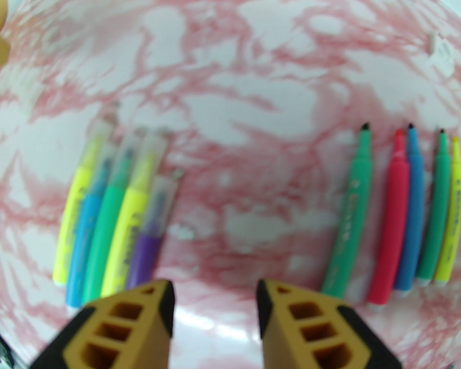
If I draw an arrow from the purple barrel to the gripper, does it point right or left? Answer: Right
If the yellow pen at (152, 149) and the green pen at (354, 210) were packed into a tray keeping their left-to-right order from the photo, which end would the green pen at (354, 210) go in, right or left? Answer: Right
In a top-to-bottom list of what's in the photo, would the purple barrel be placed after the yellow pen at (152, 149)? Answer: Yes
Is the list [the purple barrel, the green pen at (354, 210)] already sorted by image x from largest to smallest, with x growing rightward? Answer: No
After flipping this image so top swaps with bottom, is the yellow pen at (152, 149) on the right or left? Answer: Left
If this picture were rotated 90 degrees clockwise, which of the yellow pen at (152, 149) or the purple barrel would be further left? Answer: The purple barrel
